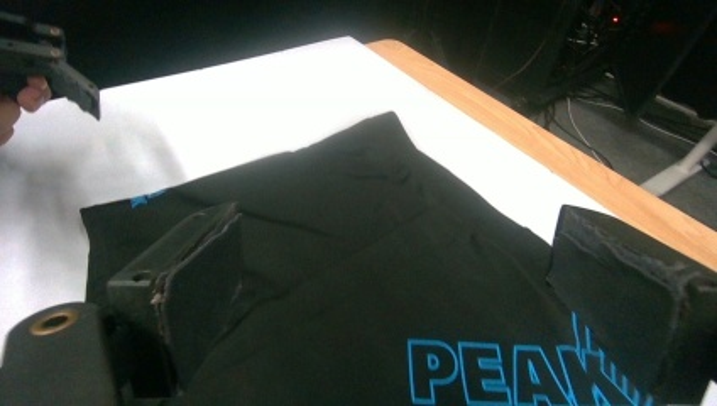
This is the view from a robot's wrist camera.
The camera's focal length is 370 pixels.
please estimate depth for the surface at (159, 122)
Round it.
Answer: approximately 0.42m
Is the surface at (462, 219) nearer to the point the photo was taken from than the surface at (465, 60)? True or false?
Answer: true
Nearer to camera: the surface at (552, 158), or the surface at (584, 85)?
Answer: the surface at (552, 158)
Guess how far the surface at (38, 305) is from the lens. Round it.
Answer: approximately 0.26m
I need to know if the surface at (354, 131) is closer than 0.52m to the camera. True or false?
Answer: true
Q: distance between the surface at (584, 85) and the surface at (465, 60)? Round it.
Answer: approximately 0.68m
